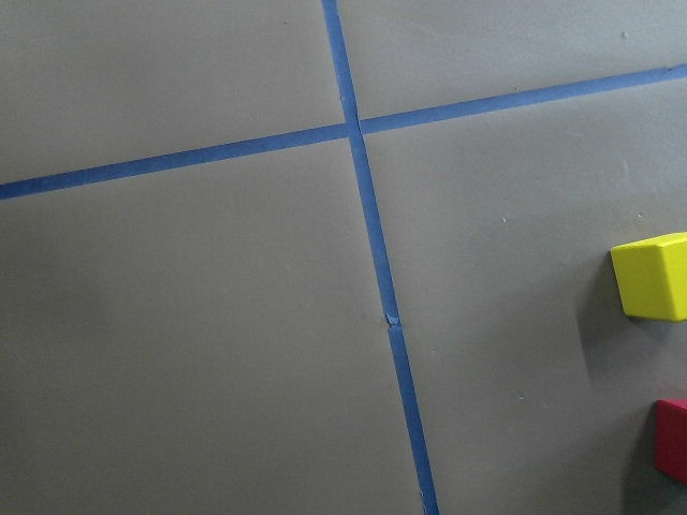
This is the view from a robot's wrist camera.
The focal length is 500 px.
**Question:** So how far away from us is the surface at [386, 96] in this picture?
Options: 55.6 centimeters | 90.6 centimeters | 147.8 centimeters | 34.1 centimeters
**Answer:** 34.1 centimeters

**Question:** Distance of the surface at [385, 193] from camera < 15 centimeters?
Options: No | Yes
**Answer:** No

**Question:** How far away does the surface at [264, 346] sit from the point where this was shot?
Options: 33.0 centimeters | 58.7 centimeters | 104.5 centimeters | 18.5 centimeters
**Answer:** 33.0 centimeters

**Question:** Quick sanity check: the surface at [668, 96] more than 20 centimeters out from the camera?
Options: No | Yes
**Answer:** Yes

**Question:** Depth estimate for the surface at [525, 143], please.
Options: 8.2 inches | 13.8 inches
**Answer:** 13.8 inches

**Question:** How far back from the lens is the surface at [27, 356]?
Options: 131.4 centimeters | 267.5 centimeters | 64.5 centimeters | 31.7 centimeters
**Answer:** 31.7 centimeters

